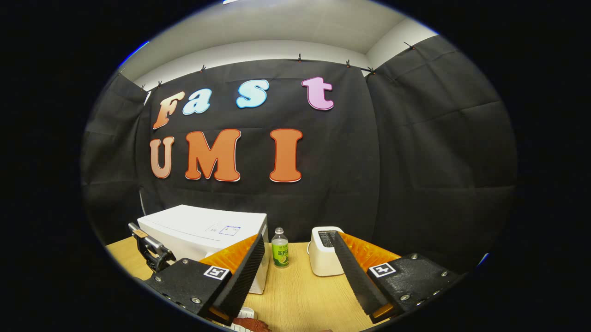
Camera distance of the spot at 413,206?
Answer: 538 millimeters
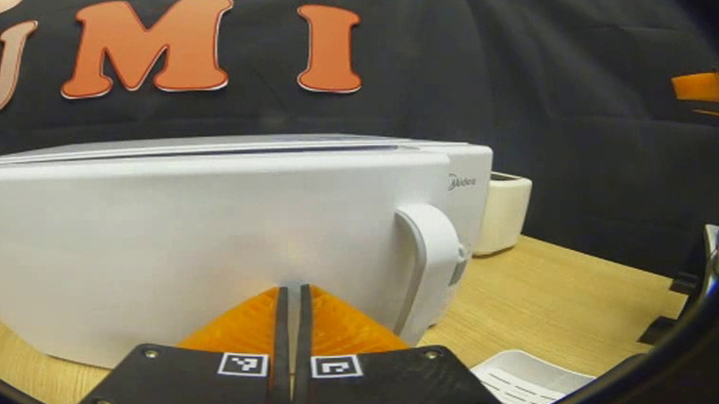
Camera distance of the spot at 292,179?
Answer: 133 millimeters
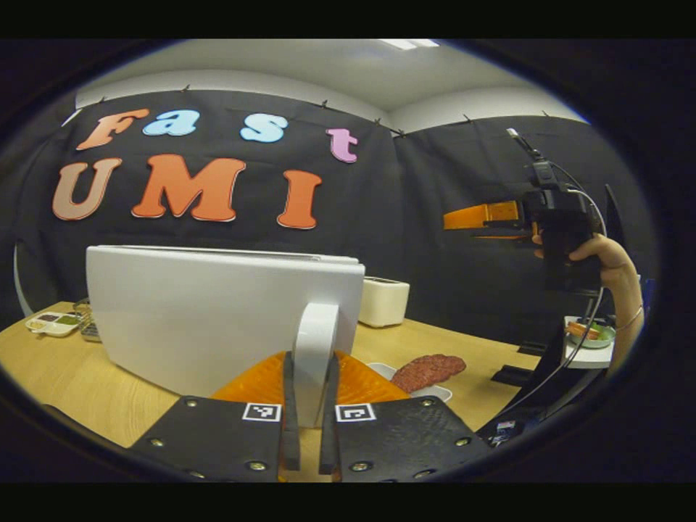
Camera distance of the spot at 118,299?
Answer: 140 millimeters
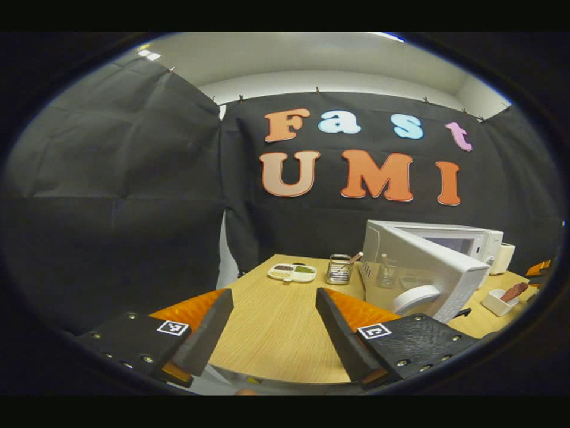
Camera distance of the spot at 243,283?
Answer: 552 millimeters
